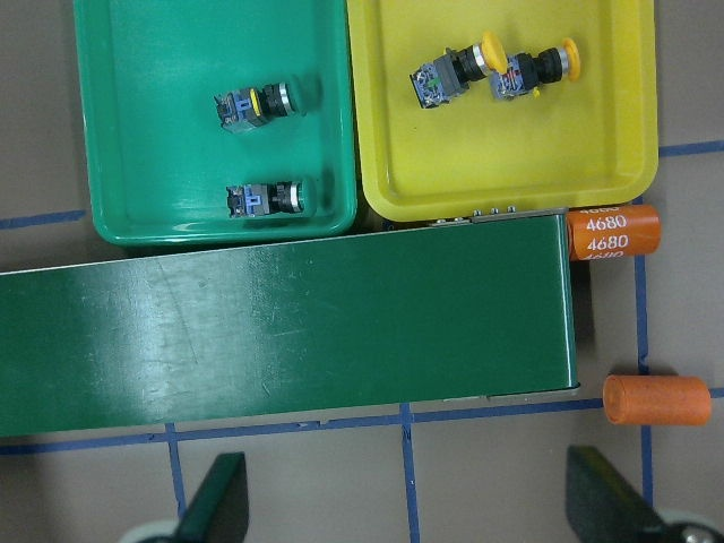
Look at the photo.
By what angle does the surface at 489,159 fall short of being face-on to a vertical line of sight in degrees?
1°.

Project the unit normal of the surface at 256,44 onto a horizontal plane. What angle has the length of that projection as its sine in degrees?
1°.

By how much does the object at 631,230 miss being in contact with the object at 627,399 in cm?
11.5 centimeters.

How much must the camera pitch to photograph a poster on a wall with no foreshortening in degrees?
83°.

